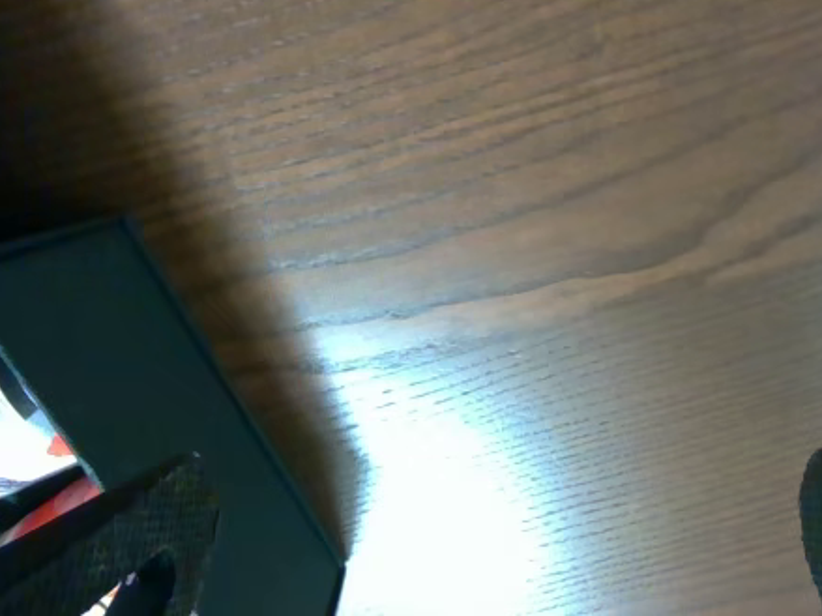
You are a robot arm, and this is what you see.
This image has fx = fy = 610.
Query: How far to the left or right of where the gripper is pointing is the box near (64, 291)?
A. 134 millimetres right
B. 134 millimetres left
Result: B. 134 millimetres left
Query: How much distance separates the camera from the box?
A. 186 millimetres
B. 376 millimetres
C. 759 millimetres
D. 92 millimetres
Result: A. 186 millimetres
